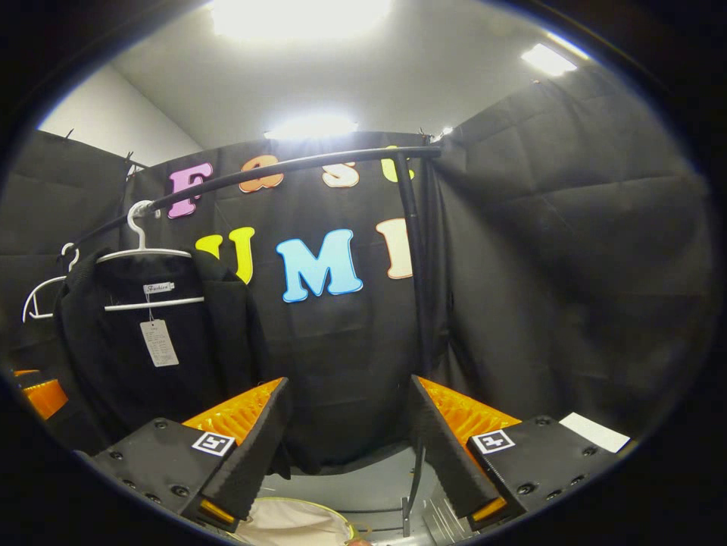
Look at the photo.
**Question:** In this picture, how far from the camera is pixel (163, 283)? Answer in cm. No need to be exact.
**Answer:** 30 centimetres

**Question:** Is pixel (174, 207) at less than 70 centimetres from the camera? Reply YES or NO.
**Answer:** NO

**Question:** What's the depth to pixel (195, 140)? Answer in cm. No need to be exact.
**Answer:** 214 centimetres

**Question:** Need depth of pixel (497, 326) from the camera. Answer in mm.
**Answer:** 841 millimetres

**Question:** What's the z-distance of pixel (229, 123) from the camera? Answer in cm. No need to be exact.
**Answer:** 202 centimetres

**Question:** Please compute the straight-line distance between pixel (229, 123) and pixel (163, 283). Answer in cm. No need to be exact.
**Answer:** 294 centimetres

